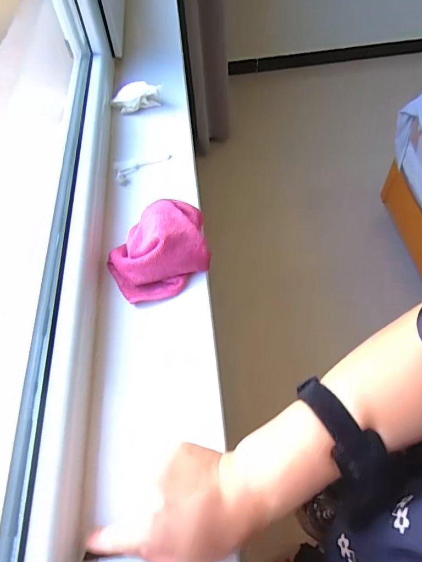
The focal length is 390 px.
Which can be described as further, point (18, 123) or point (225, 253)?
point (225, 253)

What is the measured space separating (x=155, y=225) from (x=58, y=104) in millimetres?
517

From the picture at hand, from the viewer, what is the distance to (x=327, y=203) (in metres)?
2.054

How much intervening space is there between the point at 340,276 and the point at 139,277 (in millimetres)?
2087

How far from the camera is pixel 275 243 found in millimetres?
2314

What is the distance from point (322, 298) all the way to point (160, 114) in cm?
202.8

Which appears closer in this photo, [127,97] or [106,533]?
[106,533]

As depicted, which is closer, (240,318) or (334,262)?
(334,262)

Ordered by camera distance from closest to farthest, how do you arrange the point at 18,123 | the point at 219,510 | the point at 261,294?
1. the point at 219,510
2. the point at 18,123
3. the point at 261,294

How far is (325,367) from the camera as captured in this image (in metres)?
2.632

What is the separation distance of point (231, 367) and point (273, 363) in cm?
29.3

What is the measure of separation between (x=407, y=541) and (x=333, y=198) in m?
1.950

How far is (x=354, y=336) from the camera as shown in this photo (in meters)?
2.482

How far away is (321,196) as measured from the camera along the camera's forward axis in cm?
207.0

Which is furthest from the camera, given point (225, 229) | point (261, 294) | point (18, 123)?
point (261, 294)

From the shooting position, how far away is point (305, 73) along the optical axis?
2.555 meters

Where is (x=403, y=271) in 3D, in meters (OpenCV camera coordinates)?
(1.091, -0.054, 2.194)

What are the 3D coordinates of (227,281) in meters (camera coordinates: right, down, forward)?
(0.106, 0.005, 2.447)

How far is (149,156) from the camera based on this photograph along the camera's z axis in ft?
1.899

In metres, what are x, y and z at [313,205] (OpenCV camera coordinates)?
(0.546, -0.402, 2.062)

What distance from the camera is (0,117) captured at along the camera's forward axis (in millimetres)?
790

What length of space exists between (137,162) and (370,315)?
7.161 ft

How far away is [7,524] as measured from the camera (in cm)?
29.3
